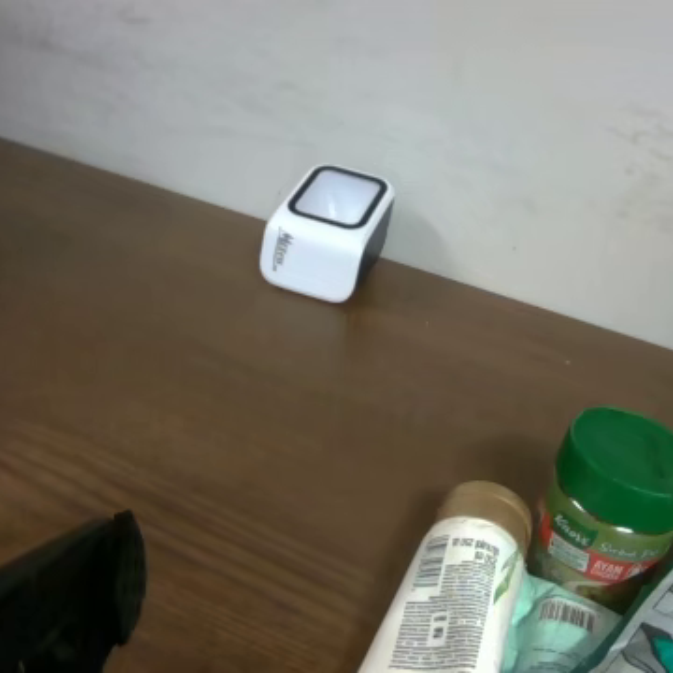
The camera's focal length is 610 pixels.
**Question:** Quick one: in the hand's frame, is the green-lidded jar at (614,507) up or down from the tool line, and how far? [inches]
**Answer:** Down by 4.4 inches

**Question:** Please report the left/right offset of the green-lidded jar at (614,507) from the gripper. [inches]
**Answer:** Right by 3.2 inches

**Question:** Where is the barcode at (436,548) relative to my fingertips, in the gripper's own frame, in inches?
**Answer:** Right by 0.1 inches, down by 5.0 inches, forward by 5.3 inches

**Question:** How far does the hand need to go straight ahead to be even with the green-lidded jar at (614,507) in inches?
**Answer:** 5.6 inches

